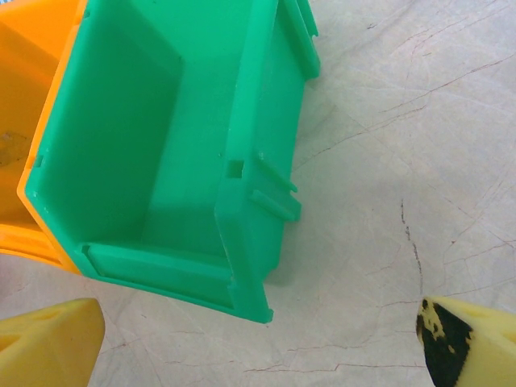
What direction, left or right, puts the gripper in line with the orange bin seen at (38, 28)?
Left
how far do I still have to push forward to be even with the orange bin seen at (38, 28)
197 mm
